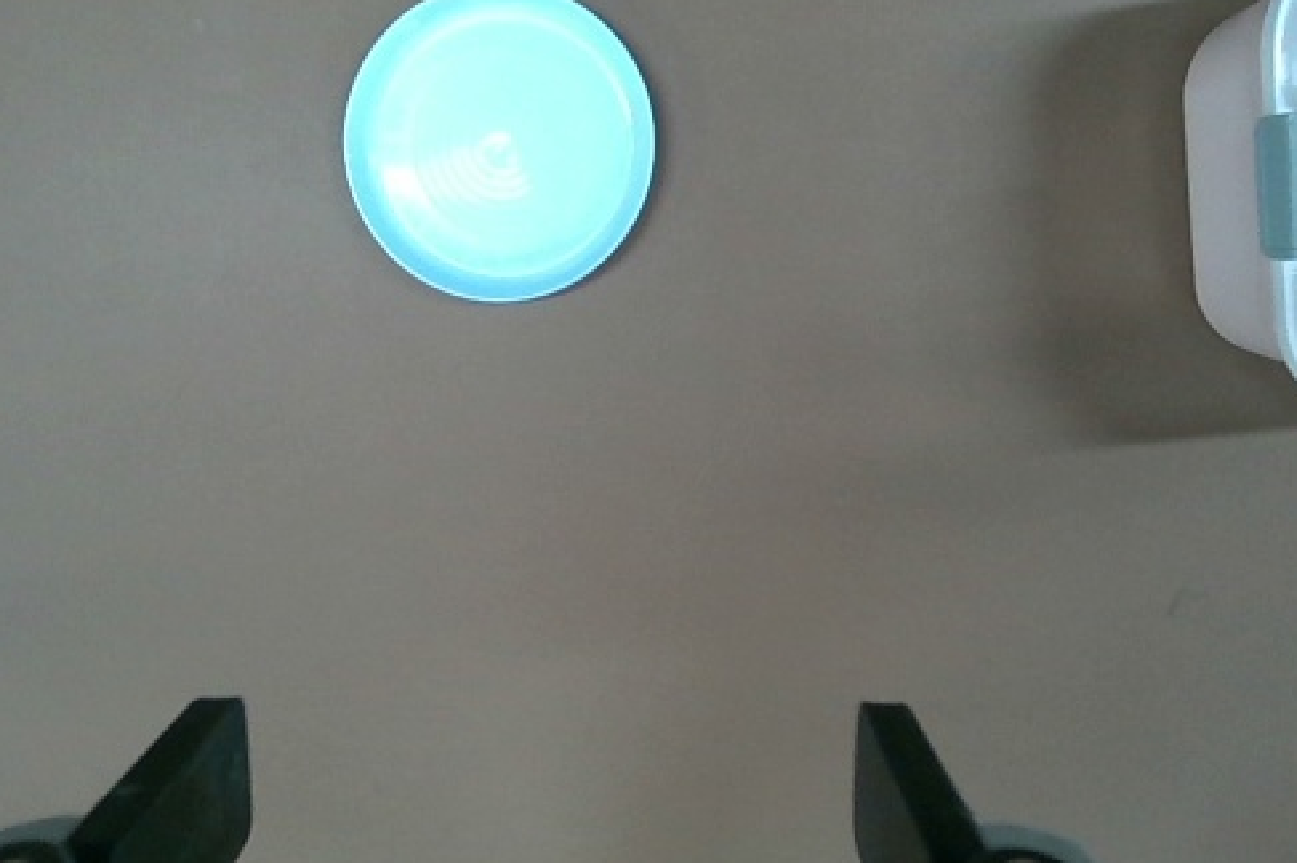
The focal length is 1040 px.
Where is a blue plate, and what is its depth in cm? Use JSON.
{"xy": [496, 134], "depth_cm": 61.8}
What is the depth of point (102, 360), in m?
0.66
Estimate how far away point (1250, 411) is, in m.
0.62
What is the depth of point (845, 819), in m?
0.67
